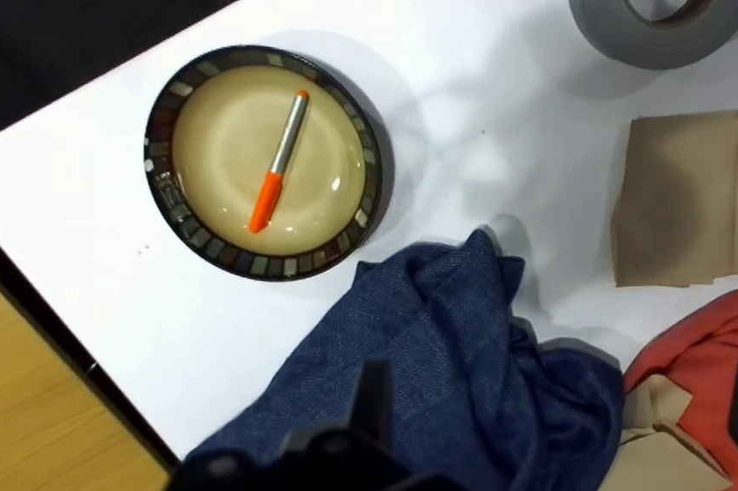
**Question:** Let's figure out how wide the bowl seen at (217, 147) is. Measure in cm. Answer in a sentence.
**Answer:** The bowl seen at (217, 147) is roughly 20.1 cm across.

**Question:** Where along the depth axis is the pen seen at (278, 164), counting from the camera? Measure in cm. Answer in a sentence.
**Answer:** The estimated depth of the pen seen at (278, 164) from the camera is 57.6 cm.

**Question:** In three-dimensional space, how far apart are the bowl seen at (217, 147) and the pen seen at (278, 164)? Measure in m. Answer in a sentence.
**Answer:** The pen seen at (278, 164) lies at a distance from the bowl seen at (217, 147) of about 0.055 m.

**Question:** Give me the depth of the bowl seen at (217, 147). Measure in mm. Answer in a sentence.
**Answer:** The z-distance from the camera to the bowl seen at (217, 147) is 568 mm.

